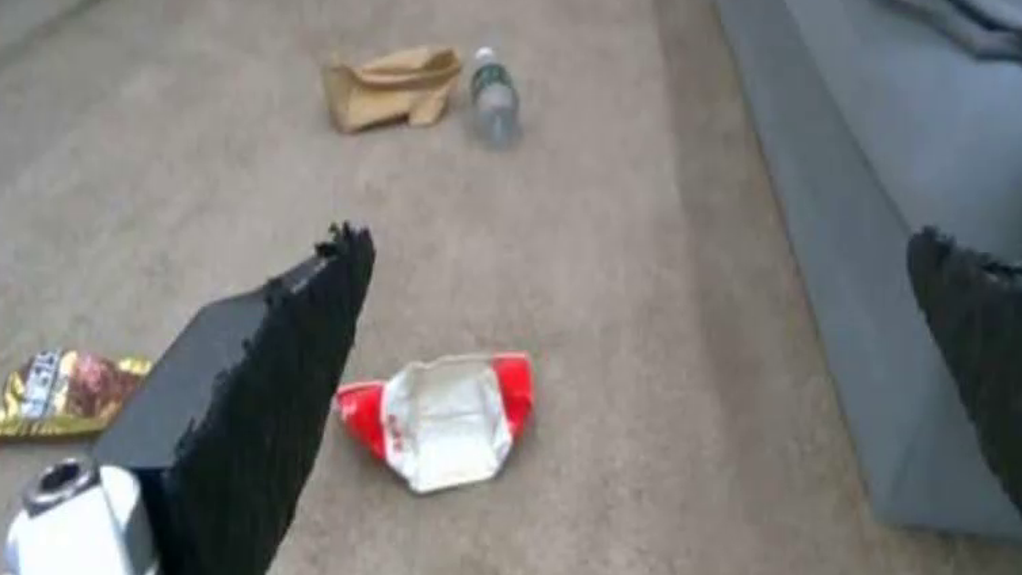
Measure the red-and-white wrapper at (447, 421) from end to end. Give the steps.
Actual size ≈ 13.8 cm
Edge pixels: (359, 441), (532, 403)
Size in pixels = √((532 − 359)² + (441 − 403)²) = 177 px
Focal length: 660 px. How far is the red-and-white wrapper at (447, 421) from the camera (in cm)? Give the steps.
Distance from the camera = focal length × actual size / size in pixels = 660 × 13.8 / 177 = 51.5 cm
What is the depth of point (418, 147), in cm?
88.1
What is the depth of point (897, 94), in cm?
46.8
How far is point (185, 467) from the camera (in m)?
0.067
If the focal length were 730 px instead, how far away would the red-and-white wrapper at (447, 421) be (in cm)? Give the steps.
Distance from the camera = focal length × actual size / size in pixels = 730 × 13.8 / 177 = 56.9 cm
